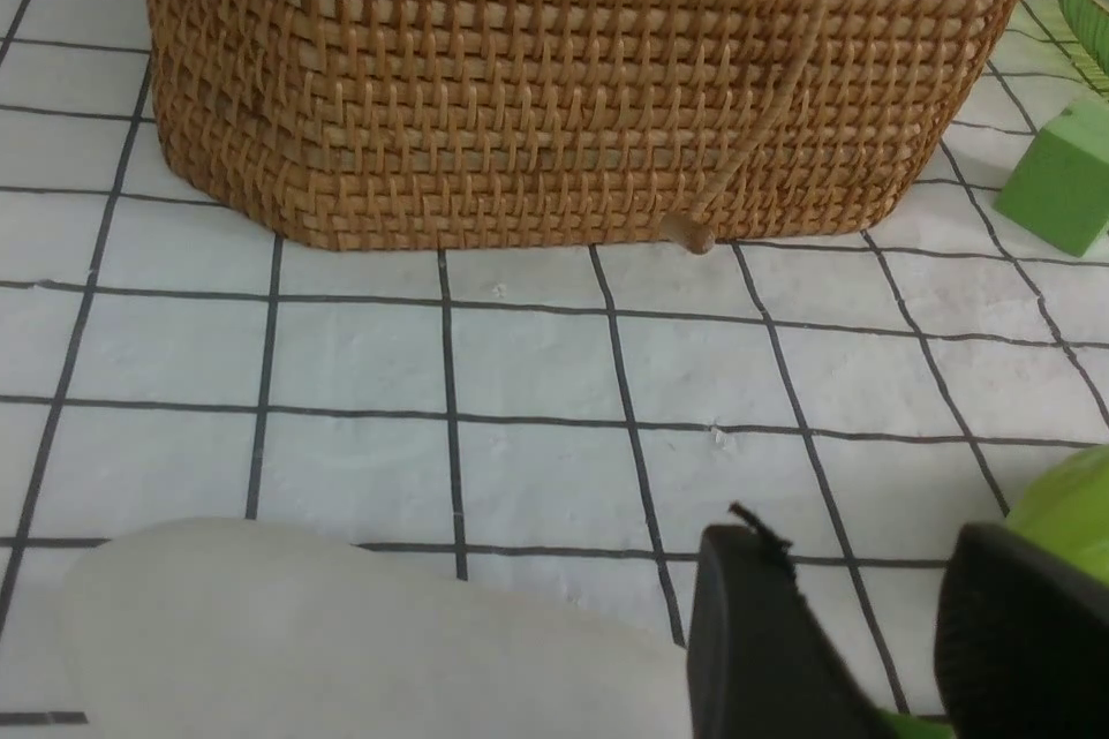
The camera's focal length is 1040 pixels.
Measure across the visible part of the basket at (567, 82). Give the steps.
Physical size ≈ 23.8 cm
Edge pixels: (151, 81), (975, 81)
Apparent size = 975 − 151 = 824 px
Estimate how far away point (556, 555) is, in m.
0.239
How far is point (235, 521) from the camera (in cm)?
23.3
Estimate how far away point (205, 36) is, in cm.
27.0
